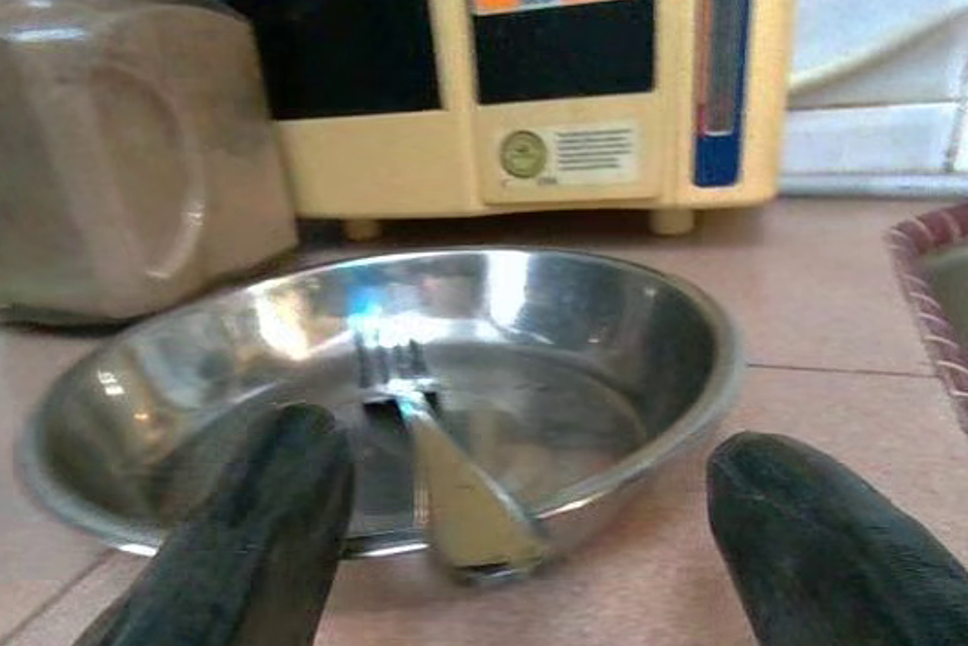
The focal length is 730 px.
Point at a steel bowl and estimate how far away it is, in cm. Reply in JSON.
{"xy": [580, 368], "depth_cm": 21.2}
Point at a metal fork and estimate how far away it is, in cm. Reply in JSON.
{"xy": [478, 529], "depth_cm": 11.6}
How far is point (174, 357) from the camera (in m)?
0.21
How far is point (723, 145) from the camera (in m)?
0.29
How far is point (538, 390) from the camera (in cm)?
21.3
